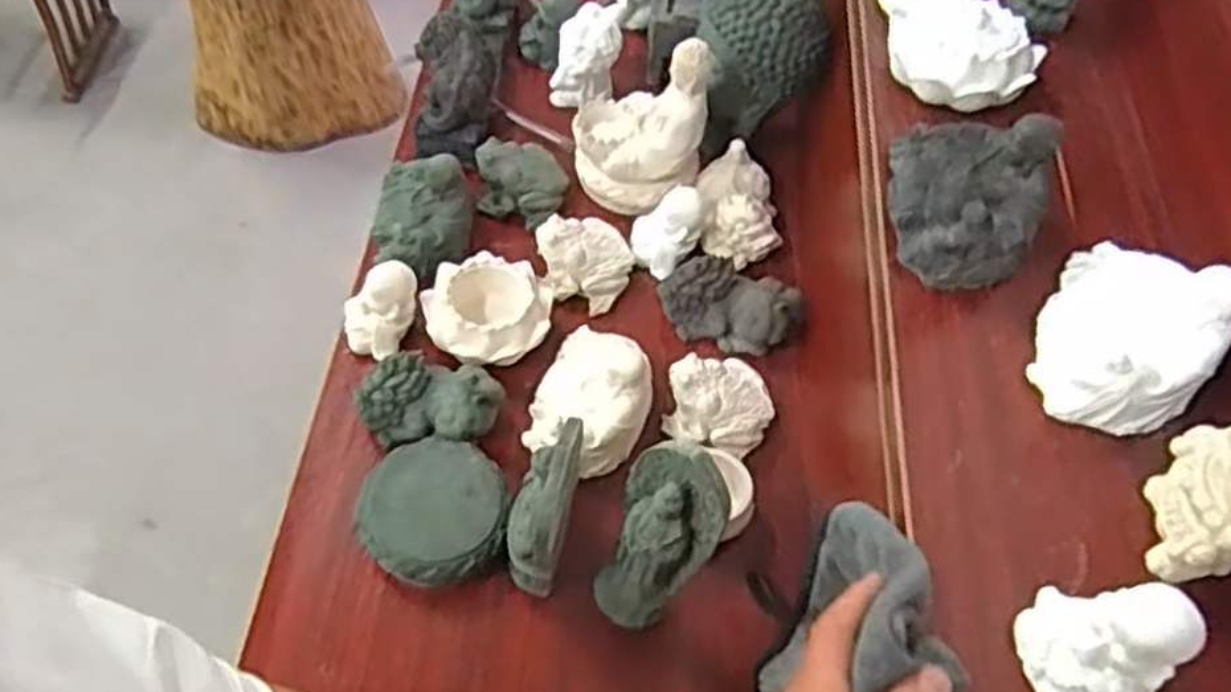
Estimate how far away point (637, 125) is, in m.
0.849
